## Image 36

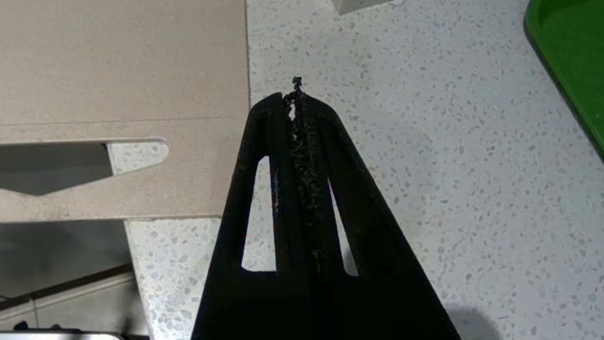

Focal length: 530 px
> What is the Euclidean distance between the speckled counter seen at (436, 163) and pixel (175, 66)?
17.1 centimeters
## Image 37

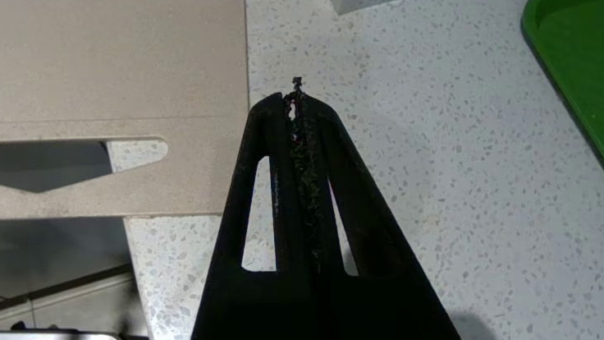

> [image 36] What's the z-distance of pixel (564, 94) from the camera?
34.3 centimeters
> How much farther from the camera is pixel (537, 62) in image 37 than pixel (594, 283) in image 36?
5.3 centimeters
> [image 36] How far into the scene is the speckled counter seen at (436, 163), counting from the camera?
32.0 centimeters
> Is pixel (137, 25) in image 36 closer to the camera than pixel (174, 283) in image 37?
No
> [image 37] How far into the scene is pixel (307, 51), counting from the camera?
34.5 centimeters
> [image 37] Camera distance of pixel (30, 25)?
32.9 centimeters
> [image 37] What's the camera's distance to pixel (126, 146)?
31.1 centimeters
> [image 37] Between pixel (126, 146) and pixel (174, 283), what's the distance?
8.8 centimeters
